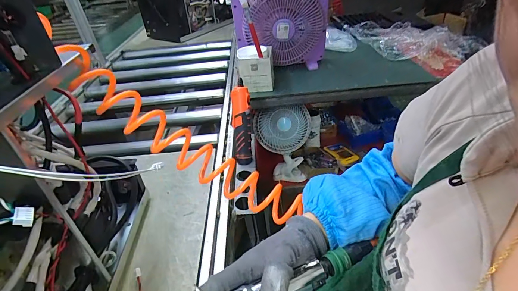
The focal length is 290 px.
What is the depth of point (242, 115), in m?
0.716
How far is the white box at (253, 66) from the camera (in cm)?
93.8
